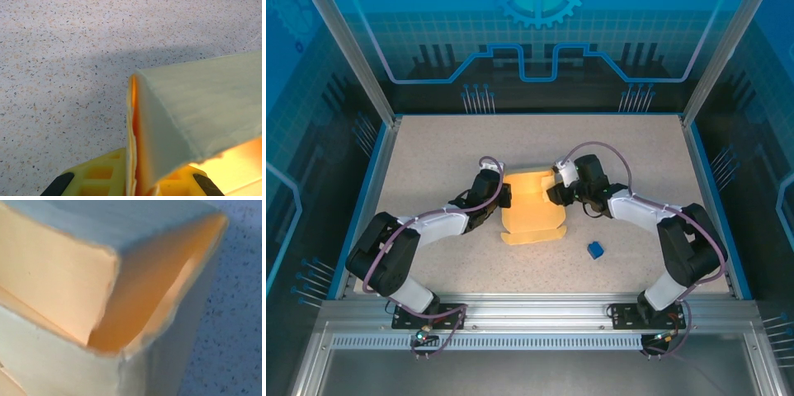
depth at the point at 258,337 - 8 inches
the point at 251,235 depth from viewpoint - 9 inches
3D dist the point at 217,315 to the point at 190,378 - 2 inches
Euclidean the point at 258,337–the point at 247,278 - 2 inches
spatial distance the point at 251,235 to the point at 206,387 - 5 inches
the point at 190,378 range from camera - 8 inches
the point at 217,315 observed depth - 8 inches
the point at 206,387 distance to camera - 7 inches
